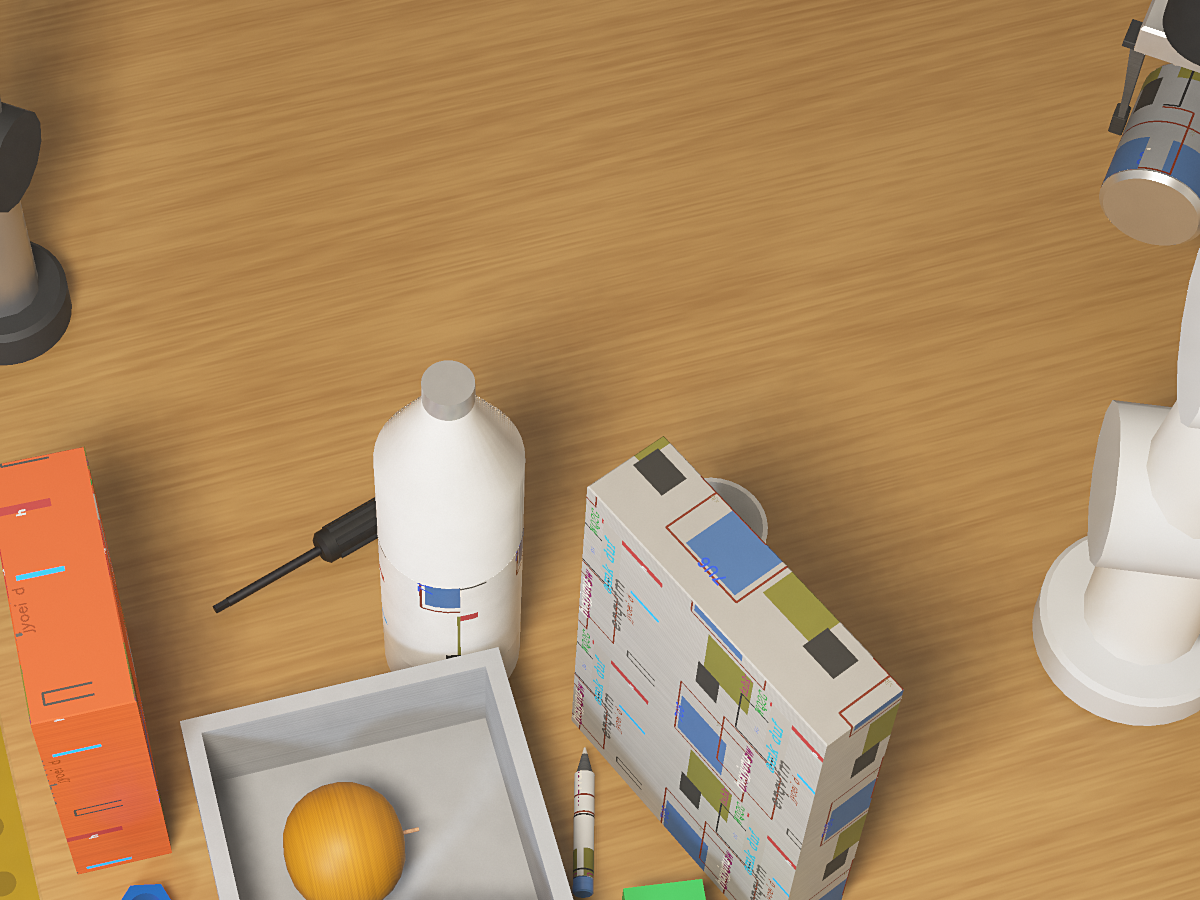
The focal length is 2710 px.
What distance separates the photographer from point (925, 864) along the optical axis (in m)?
1.698

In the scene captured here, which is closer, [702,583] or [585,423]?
[702,583]

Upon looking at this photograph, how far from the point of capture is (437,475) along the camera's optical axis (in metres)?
1.531

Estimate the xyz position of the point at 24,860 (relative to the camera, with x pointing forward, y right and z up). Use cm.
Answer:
(255.7, -54.3, -38.7)

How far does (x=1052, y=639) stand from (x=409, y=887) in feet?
1.449

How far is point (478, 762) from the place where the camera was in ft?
5.642

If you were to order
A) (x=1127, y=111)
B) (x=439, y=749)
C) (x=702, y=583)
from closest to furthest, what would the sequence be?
(x=702, y=583), (x=439, y=749), (x=1127, y=111)

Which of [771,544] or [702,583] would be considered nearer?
[702,583]

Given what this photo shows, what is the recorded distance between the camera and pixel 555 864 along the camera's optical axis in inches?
63.28

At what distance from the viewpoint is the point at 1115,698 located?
172.9 centimetres

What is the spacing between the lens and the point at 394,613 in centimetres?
167.1

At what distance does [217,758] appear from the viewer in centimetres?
167.9

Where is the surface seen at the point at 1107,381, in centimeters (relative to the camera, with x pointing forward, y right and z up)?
(189.6, 35.5, 4.8)

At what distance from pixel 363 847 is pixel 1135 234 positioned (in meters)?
0.682

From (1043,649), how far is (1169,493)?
9.14 inches

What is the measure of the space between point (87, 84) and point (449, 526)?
0.622 m

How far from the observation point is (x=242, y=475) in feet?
5.998
